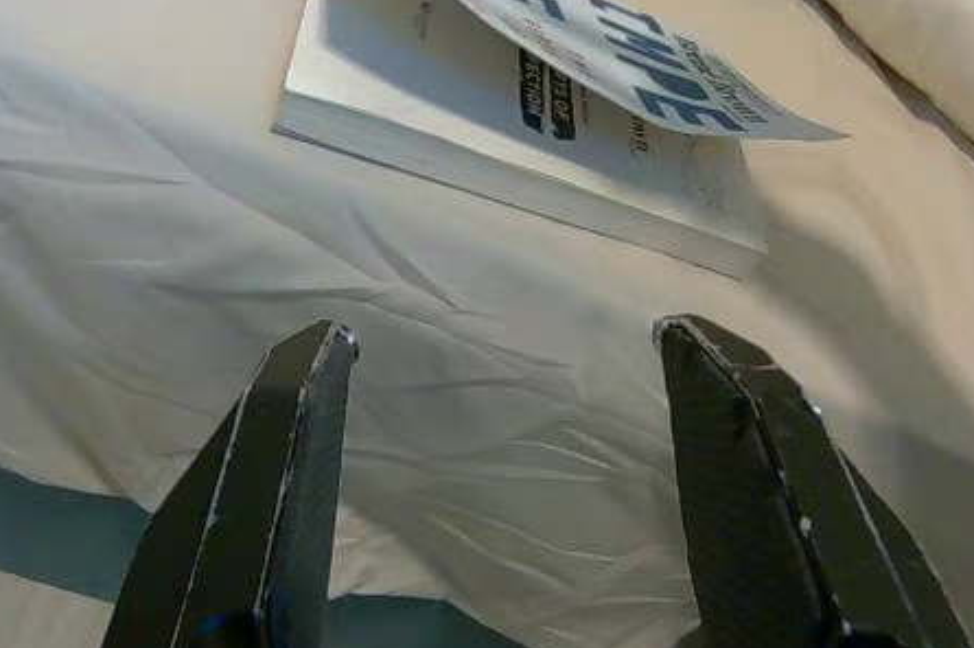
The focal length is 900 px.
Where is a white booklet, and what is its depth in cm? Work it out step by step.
Position in the image: (482, 73)
Edge pixels: (306, 7), (739, 147)
Apparent size = sqrt((739 - 306)**2 + (147 - 7)**2) = 455 px
Real size ~ 17.9 cm
Distance = focal length * real size / apparent size = 900 * 17.9 / 455 = 35.4 cm
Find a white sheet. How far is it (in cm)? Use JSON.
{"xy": [29, 224], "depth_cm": 29.5}
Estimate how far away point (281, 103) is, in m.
0.291
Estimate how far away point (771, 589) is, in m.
0.077
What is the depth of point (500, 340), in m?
0.308
